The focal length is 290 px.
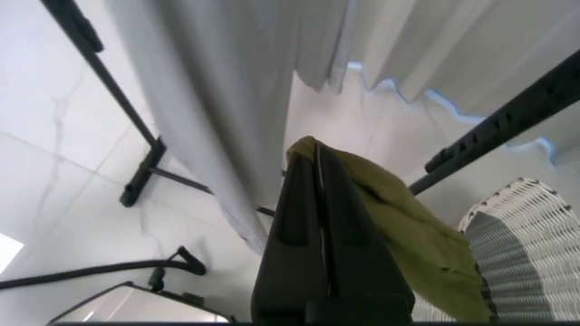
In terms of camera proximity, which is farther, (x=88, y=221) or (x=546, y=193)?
(x=88, y=221)

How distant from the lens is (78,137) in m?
0.988

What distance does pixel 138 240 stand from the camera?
0.881 meters

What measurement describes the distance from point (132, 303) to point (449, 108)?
1255 millimetres

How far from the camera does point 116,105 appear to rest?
41.21 inches

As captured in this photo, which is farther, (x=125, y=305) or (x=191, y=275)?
(x=191, y=275)

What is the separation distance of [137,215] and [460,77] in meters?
1.216

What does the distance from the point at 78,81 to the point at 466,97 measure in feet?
4.796

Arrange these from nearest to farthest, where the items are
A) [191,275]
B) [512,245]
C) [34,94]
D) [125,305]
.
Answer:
[125,305] < [512,245] < [191,275] < [34,94]

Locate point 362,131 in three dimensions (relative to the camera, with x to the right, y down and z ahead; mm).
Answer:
(276, -115, 1114)

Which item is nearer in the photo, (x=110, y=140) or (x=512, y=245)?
(x=512, y=245)

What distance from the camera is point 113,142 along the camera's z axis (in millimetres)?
993

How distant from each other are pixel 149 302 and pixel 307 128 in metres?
0.742

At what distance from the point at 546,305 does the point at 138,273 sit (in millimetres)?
1017

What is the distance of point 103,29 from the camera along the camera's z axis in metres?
1.168

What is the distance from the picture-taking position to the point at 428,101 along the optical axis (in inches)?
47.36

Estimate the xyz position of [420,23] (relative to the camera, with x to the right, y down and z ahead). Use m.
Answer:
(0.415, -0.441, 0.927)

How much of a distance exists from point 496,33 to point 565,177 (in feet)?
2.248

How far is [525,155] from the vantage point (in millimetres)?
1157

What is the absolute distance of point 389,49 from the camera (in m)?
1.015

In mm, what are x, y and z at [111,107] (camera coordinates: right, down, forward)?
(-636, -196, 1044)

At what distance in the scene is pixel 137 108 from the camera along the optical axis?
105.0cm

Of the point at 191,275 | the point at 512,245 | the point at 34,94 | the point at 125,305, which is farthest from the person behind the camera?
the point at 34,94
